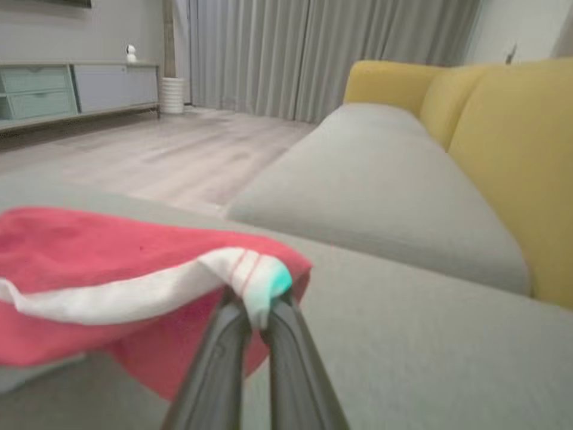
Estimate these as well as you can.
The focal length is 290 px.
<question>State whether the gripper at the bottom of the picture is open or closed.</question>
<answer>The gripper is closed, pinching the fabric.</answer>
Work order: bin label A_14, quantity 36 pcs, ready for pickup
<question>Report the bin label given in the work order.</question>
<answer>A_14</answer>
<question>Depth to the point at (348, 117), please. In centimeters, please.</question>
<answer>161 centimetres</answer>
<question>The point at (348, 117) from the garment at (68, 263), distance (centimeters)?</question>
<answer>161 centimetres</answer>
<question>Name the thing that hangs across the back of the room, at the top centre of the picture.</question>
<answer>a grey curtain</answer>
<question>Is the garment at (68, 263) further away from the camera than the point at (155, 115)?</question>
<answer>no</answer>
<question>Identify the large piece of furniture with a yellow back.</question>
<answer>a sofa</answer>
